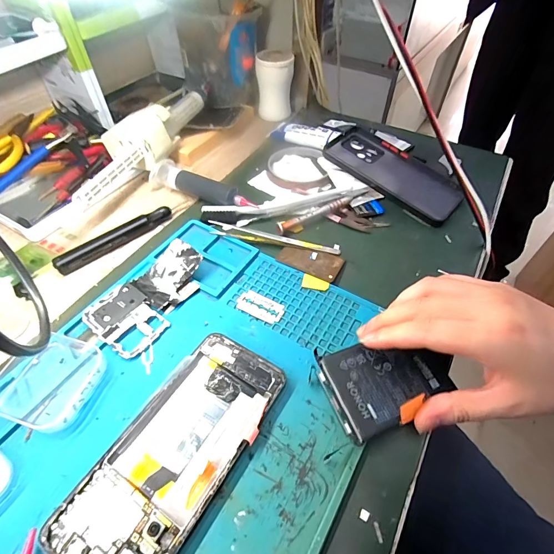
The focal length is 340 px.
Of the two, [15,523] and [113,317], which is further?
[113,317]

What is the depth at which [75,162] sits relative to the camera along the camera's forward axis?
43.0 cm

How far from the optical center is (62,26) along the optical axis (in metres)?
0.376

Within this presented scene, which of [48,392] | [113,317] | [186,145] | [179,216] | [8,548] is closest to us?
[8,548]

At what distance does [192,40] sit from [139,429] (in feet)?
1.585

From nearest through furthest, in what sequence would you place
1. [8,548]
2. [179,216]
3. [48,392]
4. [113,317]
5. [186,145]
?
[8,548] < [48,392] < [113,317] < [179,216] < [186,145]

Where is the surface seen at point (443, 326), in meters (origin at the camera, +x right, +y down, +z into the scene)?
(0.110, 0.032, 0.225)

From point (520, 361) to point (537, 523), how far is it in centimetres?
35.9

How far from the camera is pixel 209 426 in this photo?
0.235 meters

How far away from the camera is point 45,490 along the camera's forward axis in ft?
0.699

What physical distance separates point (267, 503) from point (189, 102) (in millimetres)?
452

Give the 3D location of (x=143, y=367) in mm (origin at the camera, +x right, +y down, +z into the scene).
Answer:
(-104, 70, 266)

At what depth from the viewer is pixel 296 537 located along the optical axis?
0.198 m

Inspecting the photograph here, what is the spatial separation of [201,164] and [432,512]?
20.58 inches

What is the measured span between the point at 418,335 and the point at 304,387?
3.53 inches

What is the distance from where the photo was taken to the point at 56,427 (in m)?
0.233

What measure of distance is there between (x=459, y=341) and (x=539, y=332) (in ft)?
0.152

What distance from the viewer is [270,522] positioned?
20.3 cm

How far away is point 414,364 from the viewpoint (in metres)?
0.259

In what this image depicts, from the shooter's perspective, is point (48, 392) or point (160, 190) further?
point (160, 190)

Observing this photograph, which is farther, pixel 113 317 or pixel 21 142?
pixel 21 142

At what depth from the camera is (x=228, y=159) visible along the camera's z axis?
45.9 cm

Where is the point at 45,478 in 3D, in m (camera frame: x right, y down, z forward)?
(-0.147, 0.128, 0.217)
